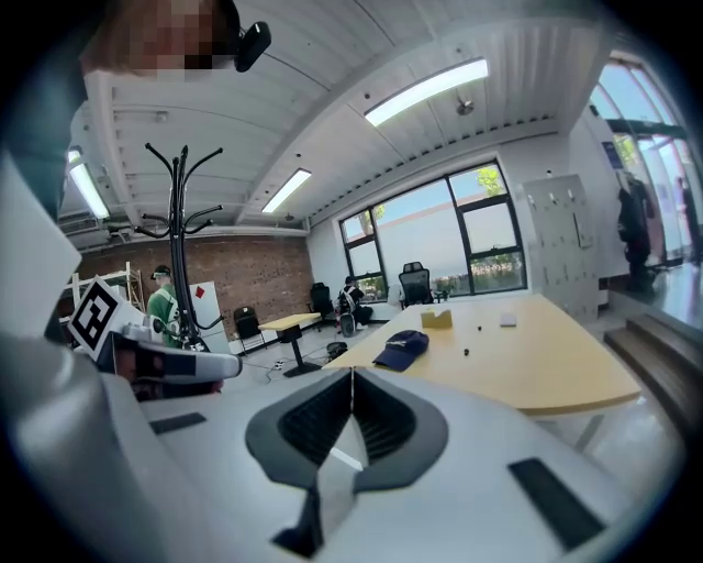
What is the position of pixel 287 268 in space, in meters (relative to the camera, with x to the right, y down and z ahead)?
(-1.660, -0.446, 3.991)

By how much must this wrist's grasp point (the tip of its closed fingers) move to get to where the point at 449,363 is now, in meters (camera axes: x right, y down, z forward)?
(0.326, 0.201, 0.370)

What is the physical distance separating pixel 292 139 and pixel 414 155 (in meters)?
1.967

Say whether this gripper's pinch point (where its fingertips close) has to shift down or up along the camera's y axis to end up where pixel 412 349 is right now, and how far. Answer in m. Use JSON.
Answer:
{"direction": "down", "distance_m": 0.173}

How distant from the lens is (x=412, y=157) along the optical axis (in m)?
2.306

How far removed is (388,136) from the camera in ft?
5.813

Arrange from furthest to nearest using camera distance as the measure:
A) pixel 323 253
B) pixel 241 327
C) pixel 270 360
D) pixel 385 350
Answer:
pixel 323 253 → pixel 241 327 → pixel 270 360 → pixel 385 350

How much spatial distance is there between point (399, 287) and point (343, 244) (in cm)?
174.6

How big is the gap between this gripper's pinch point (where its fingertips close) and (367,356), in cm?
62.3

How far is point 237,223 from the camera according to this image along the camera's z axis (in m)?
2.936

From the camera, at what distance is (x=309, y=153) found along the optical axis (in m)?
1.849

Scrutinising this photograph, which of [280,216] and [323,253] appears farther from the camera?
[323,253]

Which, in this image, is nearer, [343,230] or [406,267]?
[406,267]

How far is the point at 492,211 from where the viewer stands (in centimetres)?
210.4

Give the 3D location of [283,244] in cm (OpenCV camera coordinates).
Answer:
(-176.7, -106.8, 397.9)

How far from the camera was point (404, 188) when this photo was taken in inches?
111.71

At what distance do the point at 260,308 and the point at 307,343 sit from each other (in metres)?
1.329

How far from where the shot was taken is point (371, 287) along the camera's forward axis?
3809 mm

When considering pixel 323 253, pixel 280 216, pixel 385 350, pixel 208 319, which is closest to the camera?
pixel 385 350

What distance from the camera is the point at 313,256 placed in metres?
4.450

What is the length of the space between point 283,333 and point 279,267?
5.162ft

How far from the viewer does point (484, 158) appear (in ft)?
6.114

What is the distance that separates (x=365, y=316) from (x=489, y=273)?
7.890 ft

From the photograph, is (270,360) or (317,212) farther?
(317,212)

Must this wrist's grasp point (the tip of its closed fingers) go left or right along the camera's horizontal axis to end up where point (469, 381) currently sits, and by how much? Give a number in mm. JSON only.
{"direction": "right", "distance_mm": 328}

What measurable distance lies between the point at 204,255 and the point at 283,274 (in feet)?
5.923

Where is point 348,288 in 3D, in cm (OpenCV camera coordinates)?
(-9.4, 4.2, 334.9)
